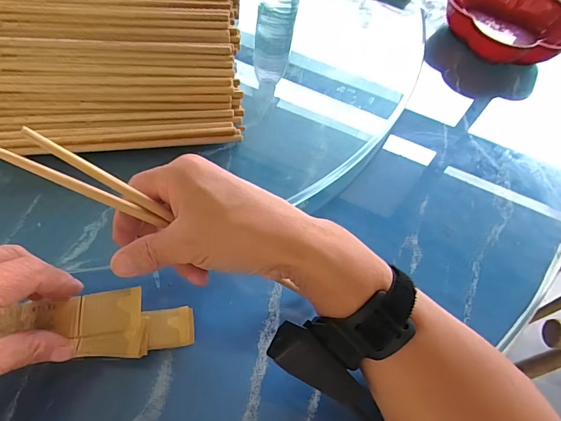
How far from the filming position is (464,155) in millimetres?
483

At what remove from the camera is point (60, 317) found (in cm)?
26.1

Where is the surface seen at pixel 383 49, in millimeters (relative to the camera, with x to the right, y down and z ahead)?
(165, -257, 673)

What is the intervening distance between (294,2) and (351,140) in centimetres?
30.3

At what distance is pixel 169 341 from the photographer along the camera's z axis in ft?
0.97

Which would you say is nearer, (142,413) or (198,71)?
(142,413)

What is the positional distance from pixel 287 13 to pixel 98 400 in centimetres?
58.5

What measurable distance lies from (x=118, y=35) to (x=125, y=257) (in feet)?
0.83

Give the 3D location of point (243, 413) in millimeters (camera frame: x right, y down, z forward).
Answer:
(-28, 159, 284)

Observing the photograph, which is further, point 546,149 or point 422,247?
point 546,149

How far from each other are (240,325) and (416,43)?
1.729 ft

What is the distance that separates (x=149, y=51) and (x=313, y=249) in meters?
0.29

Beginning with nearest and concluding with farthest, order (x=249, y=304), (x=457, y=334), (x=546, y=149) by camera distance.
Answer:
1. (x=457, y=334)
2. (x=249, y=304)
3. (x=546, y=149)

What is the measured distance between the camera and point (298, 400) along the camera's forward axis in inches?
11.71

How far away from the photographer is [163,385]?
0.28 metres

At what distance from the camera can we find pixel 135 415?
27.0 cm

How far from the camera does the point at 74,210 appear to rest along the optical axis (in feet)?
1.16

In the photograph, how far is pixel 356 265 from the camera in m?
0.23

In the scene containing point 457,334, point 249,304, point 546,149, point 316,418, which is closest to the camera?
point 457,334

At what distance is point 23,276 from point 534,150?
142.2 centimetres

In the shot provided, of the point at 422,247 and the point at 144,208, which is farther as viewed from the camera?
the point at 422,247

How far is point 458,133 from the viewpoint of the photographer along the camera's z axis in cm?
50.4

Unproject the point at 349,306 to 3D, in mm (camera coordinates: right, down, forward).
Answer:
(43, 61, 239)
